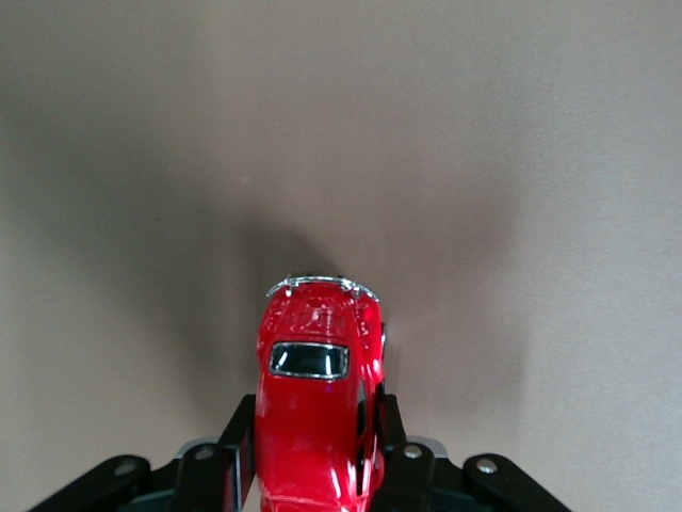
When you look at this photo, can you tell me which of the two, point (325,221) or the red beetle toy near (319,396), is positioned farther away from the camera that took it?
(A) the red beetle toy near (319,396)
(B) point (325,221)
B

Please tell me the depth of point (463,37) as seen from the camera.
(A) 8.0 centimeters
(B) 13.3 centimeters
B

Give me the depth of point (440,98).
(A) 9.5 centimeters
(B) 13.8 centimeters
B

